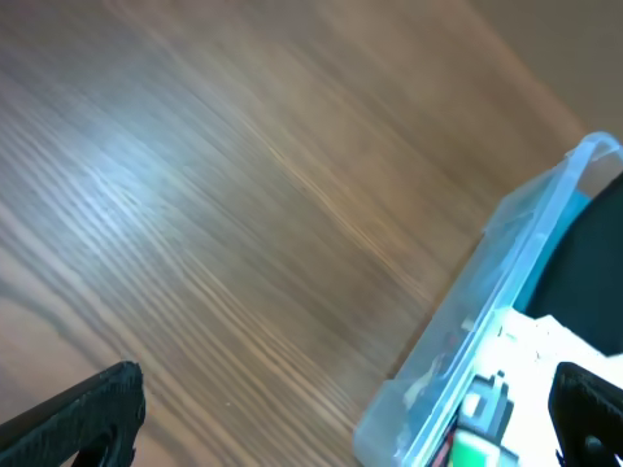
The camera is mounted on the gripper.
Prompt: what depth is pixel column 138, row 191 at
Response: It's about 0.382 m away.

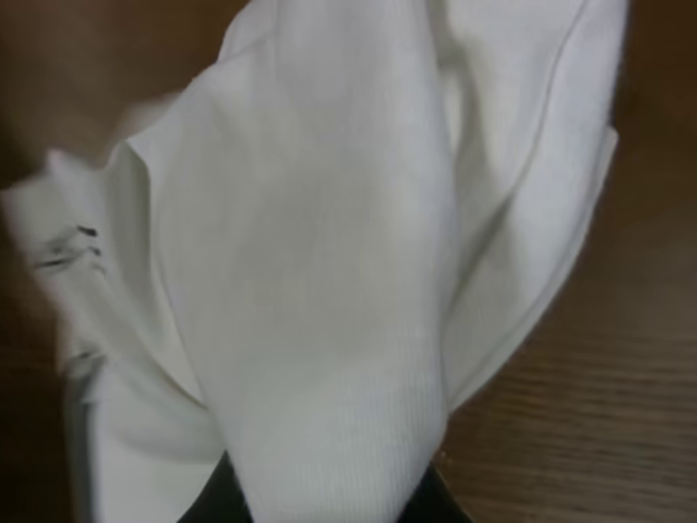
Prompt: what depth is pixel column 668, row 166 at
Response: It's about 0.135 m away.

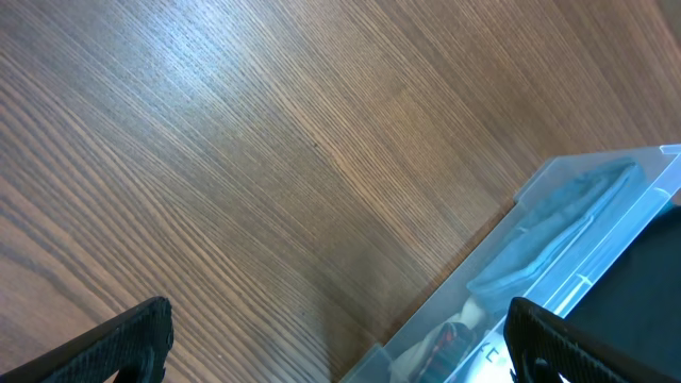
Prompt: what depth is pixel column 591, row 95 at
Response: It's about 0.370 m away.

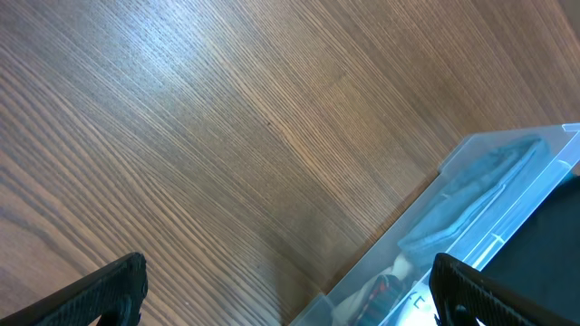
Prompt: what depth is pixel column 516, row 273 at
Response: It's about 0.261 m away.

